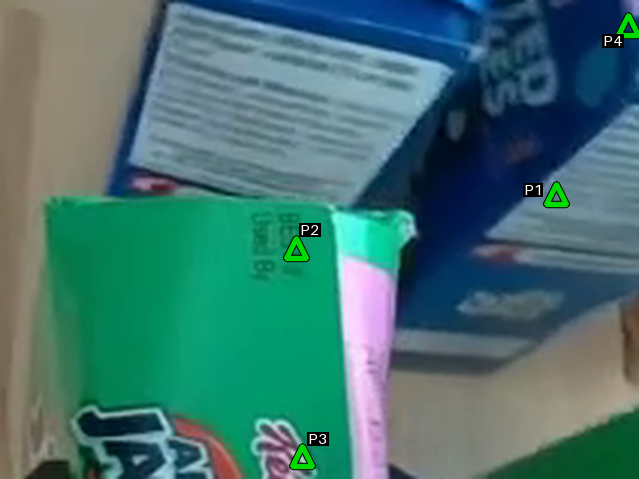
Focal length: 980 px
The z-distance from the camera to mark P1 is 16 cm.
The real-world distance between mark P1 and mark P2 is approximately 7 cm.
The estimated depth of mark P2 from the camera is 10 cm.
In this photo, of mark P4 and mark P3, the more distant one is mark P4.
